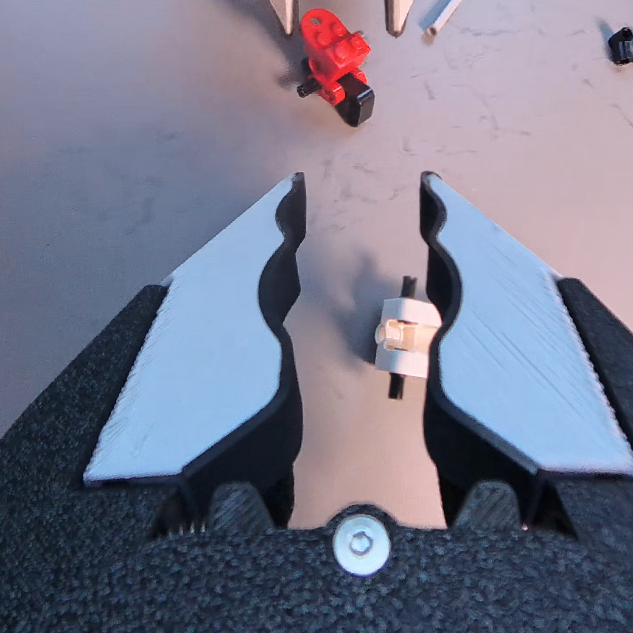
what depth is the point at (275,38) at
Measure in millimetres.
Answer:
176 millimetres
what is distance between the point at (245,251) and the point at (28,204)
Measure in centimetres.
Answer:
9.7 centimetres
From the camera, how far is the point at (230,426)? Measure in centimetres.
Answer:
7.3 centimetres
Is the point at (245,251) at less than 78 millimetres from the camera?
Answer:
Nope
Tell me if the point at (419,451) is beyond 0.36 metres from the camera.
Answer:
Nope
